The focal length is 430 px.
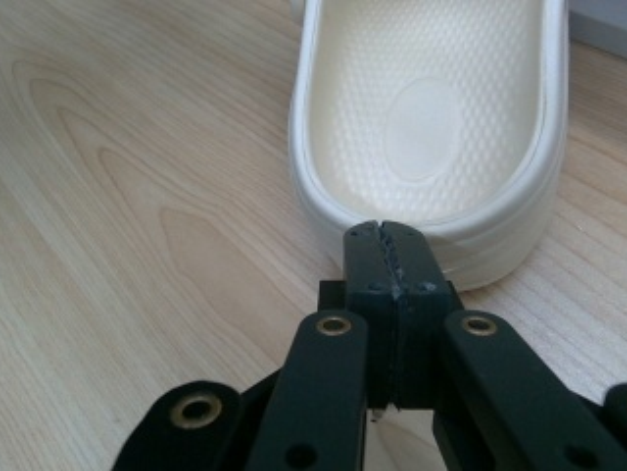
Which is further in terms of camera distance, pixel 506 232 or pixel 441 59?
pixel 441 59

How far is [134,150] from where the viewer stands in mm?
217

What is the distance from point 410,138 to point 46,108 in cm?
21.6

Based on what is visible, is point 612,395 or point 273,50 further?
point 273,50

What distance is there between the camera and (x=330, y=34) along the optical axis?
163 mm

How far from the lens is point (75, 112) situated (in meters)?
0.242

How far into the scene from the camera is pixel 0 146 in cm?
24.7

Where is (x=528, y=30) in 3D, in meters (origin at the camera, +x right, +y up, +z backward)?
(0.069, 0.066, -0.131)

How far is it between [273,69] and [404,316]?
0.175 m

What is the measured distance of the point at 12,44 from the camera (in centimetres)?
29.1

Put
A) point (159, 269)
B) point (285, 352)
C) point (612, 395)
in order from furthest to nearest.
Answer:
1. point (159, 269)
2. point (285, 352)
3. point (612, 395)

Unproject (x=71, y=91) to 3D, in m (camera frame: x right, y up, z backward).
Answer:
(-0.137, 0.082, -0.252)

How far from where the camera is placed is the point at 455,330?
0.070m

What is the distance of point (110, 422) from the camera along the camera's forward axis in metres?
0.158

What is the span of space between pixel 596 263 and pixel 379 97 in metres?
0.095

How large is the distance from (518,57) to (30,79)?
27.5 cm

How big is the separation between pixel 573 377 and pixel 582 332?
1.5 centimetres

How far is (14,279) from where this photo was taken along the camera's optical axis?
0.201 m

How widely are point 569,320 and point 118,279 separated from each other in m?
0.172

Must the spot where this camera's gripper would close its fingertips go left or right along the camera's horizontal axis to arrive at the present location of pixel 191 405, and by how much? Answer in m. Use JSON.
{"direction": "left", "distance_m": 0.034}

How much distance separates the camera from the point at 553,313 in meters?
0.132

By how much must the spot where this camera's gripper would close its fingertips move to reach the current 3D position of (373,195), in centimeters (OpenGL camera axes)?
(0.2, 1.9, -2.5)

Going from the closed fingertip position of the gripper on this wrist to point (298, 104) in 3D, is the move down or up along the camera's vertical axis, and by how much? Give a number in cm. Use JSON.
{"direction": "up", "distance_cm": 5.0}

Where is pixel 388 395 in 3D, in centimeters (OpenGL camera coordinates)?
(1.4, -3.0, -8.0)

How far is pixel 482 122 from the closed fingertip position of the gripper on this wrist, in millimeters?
59

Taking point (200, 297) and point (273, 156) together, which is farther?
point (273, 156)

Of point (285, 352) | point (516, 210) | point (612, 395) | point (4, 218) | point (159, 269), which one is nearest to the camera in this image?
point (612, 395)
